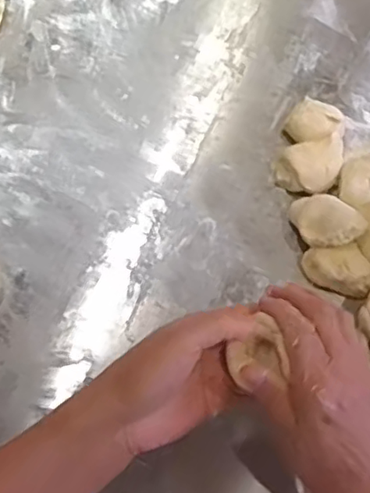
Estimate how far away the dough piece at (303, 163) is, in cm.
62.0
